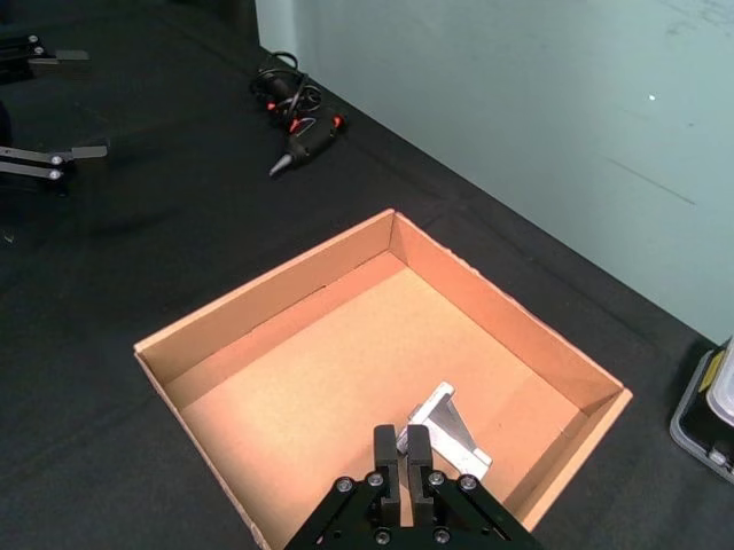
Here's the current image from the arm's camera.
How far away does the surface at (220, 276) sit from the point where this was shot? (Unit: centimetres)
approx. 33.6 cm
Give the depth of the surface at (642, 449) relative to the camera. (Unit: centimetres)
approx. 27.8 cm
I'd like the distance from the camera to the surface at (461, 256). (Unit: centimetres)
approx. 37.7 cm
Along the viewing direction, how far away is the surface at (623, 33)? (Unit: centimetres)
approx. 52.4 cm
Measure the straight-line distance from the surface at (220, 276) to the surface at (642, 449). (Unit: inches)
approx. 12.0 in
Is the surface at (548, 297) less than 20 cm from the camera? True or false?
false
